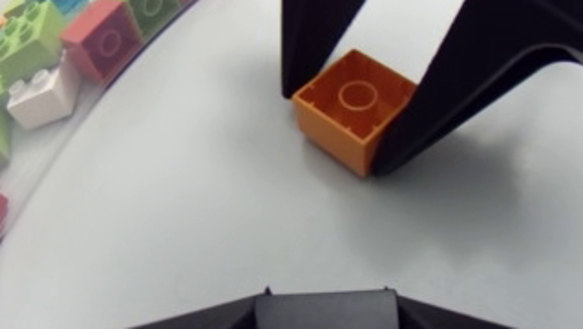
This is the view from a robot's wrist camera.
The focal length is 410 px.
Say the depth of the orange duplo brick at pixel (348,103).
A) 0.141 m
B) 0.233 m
A
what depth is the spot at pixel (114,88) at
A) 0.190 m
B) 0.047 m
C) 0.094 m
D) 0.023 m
A
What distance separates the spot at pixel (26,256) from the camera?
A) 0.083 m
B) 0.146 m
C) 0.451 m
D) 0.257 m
B
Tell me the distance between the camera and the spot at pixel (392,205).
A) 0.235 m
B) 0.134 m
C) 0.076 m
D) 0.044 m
B
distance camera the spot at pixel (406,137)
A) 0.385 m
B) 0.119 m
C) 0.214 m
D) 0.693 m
B
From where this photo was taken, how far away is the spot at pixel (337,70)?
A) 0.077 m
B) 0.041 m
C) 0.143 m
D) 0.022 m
C
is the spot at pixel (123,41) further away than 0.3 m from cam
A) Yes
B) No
B
